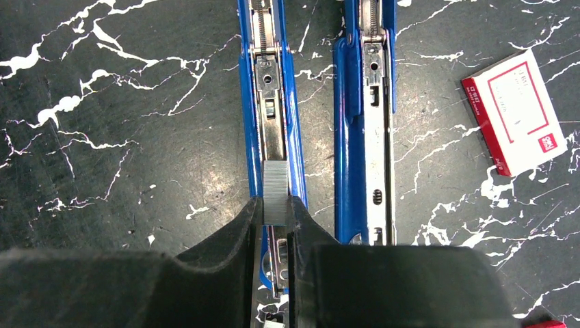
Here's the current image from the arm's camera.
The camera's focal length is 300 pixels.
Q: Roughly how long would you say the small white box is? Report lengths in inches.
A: 2.7 in
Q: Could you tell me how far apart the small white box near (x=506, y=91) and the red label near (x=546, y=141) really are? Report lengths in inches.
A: 1.6 in
